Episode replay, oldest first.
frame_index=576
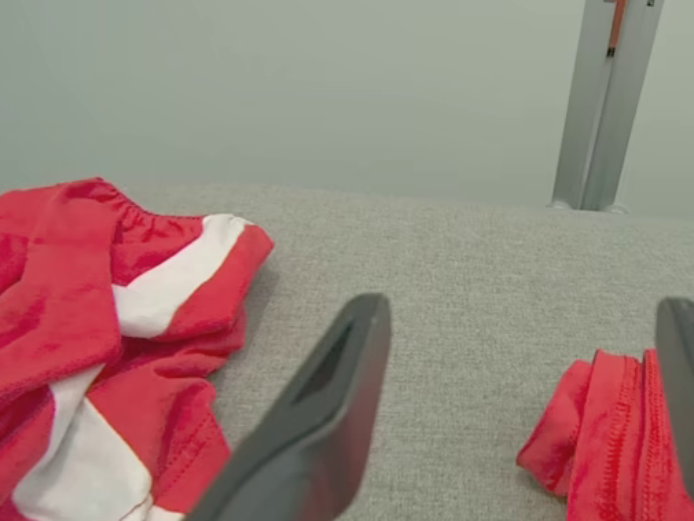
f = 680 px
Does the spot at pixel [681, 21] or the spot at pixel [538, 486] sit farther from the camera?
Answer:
the spot at pixel [681, 21]
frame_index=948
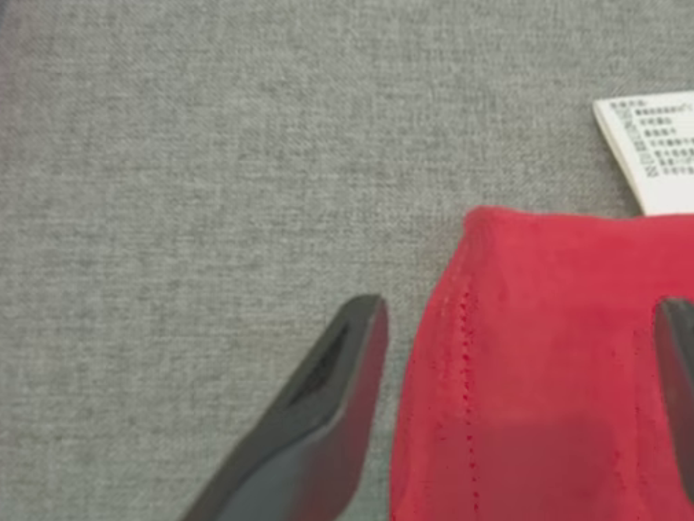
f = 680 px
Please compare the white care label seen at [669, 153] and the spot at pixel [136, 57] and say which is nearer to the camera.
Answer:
the white care label seen at [669, 153]
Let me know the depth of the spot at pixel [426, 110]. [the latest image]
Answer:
approx. 5.7 inches
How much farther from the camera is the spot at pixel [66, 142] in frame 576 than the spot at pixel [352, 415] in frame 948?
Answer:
27.9 inches
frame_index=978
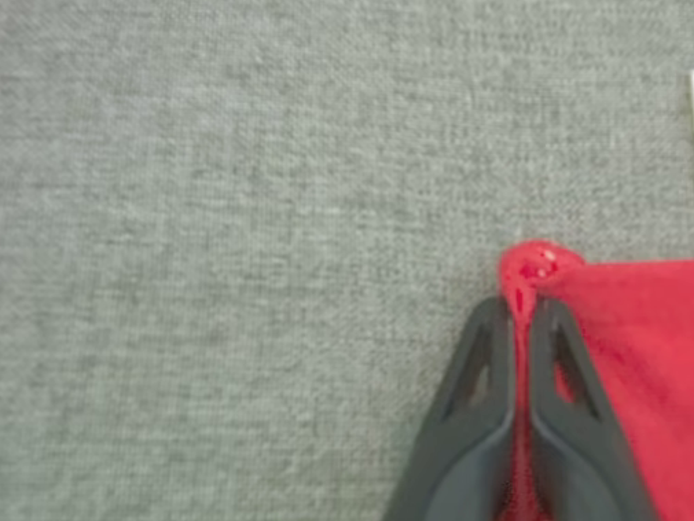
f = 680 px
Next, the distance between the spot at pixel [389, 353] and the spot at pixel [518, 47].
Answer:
approx. 2.0 inches
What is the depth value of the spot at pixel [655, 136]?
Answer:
approx. 3.6 inches
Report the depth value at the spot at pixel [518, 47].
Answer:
approx. 3.9 inches
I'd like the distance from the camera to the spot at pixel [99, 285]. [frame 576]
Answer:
approx. 10.7 inches
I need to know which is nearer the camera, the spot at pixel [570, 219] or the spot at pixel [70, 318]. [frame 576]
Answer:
the spot at pixel [70, 318]
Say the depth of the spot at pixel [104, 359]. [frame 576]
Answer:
approx. 9.9 inches
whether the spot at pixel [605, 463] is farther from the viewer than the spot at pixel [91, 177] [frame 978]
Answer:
nope
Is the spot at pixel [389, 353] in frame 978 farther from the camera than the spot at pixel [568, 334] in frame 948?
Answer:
nope
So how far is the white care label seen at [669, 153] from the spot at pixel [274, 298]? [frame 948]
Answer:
approx. 3.4 inches
